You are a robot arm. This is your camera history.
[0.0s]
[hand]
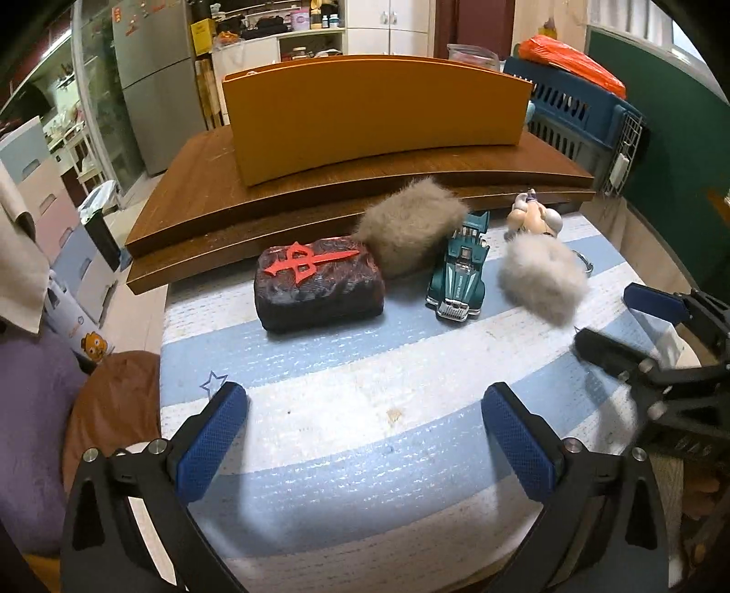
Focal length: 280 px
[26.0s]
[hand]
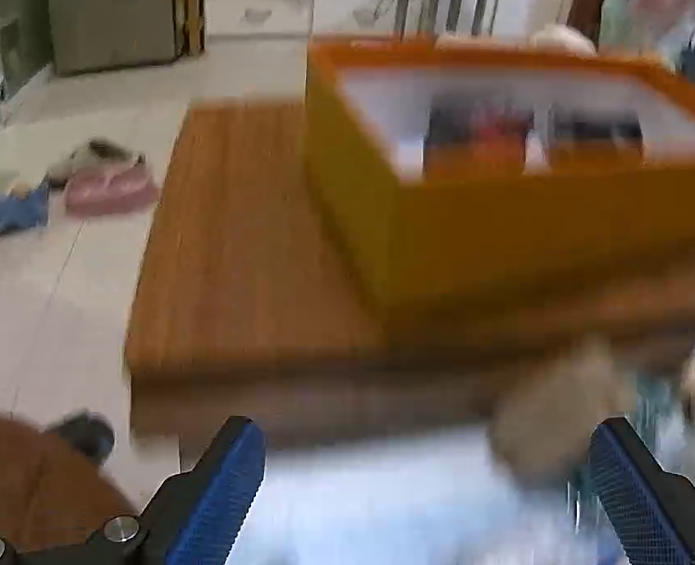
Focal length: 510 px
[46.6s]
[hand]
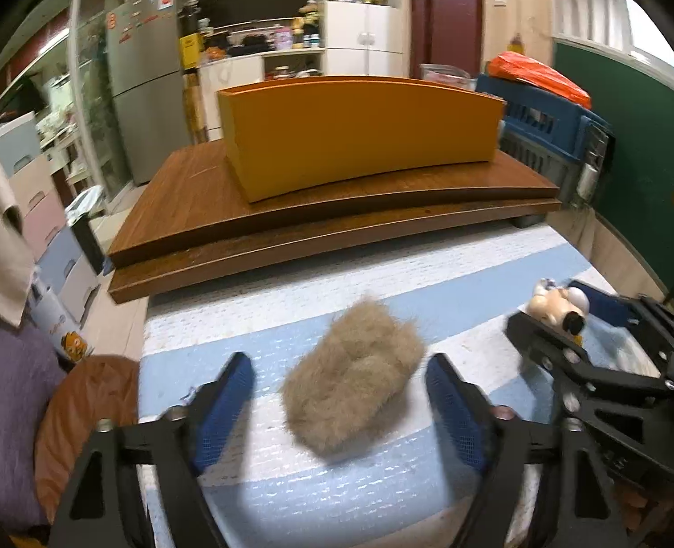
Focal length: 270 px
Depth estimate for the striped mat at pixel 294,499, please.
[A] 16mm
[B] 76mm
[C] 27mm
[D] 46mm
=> [B]
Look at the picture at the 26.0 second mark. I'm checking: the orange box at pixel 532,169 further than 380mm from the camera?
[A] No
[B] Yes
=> [A]
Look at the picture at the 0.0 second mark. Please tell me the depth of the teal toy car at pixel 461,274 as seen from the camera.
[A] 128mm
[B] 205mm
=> [A]
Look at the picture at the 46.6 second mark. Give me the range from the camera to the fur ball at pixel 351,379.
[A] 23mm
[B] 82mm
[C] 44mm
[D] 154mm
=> [B]
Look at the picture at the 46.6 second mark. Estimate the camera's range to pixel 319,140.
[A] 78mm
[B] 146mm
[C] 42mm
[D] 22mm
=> [B]
